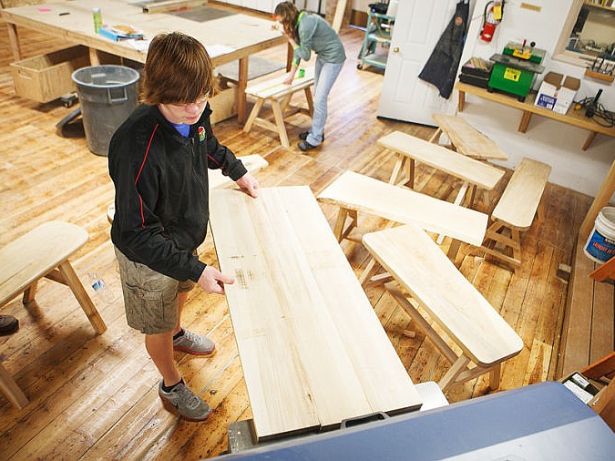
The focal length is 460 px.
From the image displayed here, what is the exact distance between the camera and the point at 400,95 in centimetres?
505

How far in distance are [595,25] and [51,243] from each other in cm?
506

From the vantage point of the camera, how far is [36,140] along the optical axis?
392cm

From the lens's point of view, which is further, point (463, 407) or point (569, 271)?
point (569, 271)

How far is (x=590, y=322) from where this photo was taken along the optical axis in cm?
262

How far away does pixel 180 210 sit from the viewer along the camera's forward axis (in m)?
1.48

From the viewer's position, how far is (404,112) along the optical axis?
16.8ft

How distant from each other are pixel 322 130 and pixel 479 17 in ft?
5.69

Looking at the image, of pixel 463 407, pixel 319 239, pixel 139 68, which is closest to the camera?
pixel 463 407

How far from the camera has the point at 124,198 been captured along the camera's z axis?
1288mm

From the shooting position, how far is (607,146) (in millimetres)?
4071

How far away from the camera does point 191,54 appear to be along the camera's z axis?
121cm

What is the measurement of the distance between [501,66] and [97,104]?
10.8ft

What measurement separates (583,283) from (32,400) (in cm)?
316

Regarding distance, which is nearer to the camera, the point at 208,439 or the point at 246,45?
the point at 208,439

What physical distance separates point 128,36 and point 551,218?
387 centimetres

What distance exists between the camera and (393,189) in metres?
2.89

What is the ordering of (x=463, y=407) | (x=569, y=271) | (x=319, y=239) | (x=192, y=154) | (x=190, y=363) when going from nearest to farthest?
1. (x=463, y=407)
2. (x=192, y=154)
3. (x=319, y=239)
4. (x=190, y=363)
5. (x=569, y=271)

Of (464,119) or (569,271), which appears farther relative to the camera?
(464,119)

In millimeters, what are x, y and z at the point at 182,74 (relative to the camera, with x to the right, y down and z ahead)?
(-323, -405, 1197)

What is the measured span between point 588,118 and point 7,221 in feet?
14.4

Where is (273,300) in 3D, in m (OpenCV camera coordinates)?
(-0.11, 0.23, 1.50)

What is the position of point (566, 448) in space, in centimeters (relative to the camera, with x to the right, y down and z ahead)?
(47, 39, 81)
